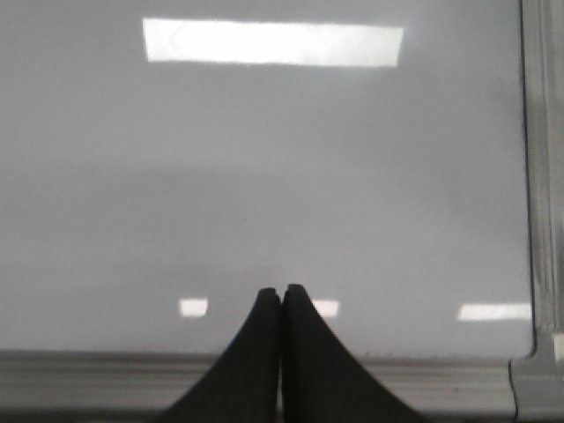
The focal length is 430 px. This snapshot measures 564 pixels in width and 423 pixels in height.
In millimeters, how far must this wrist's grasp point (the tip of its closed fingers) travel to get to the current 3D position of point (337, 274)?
62

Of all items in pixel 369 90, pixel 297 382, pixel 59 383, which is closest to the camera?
pixel 297 382

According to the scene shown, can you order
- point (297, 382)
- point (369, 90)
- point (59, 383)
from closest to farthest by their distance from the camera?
point (297, 382) → point (59, 383) → point (369, 90)

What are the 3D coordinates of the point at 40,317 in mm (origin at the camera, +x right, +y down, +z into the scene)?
(-87, 42, 159)

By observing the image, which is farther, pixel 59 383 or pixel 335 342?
pixel 59 383

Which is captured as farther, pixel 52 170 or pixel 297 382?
pixel 52 170

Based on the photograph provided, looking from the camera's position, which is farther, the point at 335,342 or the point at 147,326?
the point at 147,326

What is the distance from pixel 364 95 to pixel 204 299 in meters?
0.107

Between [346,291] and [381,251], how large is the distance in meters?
0.022

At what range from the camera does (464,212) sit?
0.185m

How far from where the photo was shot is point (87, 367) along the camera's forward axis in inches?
6.15

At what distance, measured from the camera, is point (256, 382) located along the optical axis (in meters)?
0.071

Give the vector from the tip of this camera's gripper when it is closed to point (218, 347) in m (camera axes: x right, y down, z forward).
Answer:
(-0.026, 0.024, 0.049)

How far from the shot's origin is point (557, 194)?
7.41 inches

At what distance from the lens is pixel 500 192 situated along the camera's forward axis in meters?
0.188

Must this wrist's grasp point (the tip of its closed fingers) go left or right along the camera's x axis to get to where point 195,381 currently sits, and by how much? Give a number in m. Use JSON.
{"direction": "left", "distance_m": 0.034}

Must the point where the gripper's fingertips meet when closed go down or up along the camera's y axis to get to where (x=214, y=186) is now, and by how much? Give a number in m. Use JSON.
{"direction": "up", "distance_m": 0.038}

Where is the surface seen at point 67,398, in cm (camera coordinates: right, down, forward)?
(-7.4, 6.9, 15.3)

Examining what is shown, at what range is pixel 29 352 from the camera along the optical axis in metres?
0.156

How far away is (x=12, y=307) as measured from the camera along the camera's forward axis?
15.8 centimetres

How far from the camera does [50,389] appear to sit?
0.500 ft

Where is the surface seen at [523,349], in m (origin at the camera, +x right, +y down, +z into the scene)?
(0.099, 0.060, 0.178)

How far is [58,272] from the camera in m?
0.161

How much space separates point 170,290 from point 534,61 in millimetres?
188

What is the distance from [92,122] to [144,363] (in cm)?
9.2

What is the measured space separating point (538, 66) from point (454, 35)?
0.041 m

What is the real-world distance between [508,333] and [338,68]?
5.14 inches
